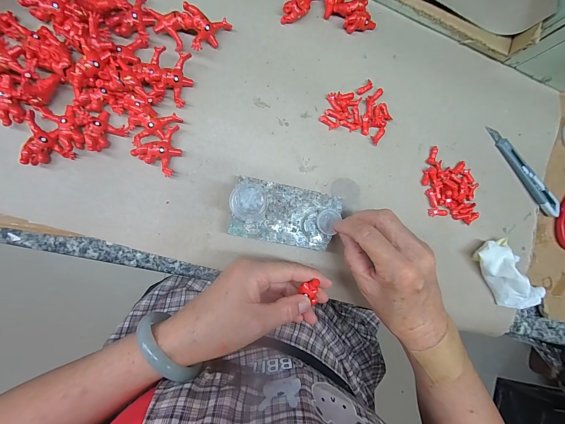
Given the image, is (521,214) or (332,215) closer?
(332,215)

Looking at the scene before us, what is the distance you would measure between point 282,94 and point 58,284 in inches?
55.57

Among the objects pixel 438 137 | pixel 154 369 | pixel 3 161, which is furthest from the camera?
pixel 438 137

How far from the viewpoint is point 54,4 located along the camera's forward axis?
245 millimetres

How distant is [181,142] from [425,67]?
0.307m

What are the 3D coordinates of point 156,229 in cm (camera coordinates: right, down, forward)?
(-12.4, 1.7, 26.2)

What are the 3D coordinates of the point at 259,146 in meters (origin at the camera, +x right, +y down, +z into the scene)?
(-0.025, -0.071, 0.288)

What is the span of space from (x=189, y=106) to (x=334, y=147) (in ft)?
0.530

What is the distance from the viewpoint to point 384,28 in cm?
31.9

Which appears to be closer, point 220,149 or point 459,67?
point 220,149

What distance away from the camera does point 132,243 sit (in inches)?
10.32

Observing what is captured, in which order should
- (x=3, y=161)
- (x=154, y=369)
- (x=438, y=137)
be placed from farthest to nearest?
1. (x=438, y=137)
2. (x=3, y=161)
3. (x=154, y=369)

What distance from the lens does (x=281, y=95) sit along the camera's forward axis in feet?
0.958

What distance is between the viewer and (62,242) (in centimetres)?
25.9

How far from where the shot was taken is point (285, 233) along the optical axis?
0.272 m

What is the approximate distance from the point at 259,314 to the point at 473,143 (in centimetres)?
33.0

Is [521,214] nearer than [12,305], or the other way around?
[521,214]

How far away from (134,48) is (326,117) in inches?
8.15

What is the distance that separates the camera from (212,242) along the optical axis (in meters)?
0.276

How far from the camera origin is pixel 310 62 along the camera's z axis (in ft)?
0.992

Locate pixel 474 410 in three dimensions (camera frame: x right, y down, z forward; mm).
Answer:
(180, 187, 249)

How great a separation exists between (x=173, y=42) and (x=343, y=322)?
0.420 m

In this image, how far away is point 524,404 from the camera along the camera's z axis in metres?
1.151
